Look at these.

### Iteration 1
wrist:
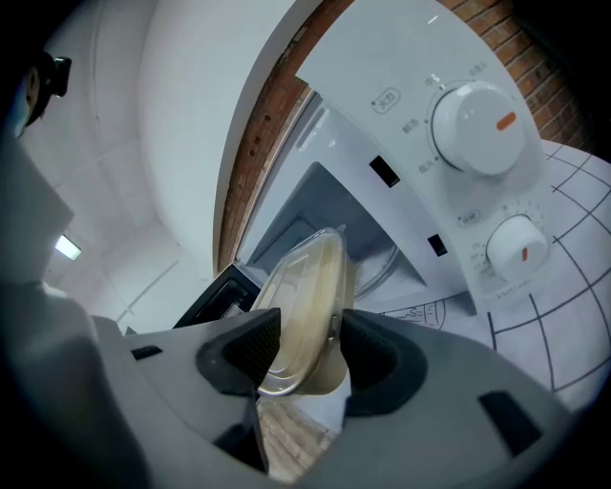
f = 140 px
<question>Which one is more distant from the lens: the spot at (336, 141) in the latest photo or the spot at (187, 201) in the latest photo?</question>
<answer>The spot at (187, 201) in the latest photo</answer>

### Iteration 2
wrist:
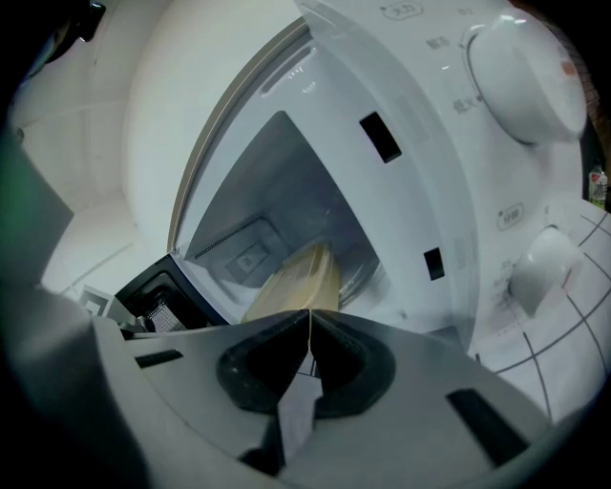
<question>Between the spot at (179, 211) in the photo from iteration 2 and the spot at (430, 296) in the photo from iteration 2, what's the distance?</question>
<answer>10 inches</answer>
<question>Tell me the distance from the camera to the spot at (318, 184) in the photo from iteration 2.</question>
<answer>13 inches</answer>
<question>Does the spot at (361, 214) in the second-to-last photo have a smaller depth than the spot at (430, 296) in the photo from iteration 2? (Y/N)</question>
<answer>N</answer>
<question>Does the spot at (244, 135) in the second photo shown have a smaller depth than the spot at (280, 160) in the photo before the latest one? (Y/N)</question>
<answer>Y</answer>
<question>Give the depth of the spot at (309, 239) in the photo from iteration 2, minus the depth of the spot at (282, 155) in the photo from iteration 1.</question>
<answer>12 inches</answer>
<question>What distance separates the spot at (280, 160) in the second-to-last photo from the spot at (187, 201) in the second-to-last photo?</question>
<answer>52 inches</answer>
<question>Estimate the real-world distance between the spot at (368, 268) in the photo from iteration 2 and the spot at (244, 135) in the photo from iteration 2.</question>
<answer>7 inches</answer>
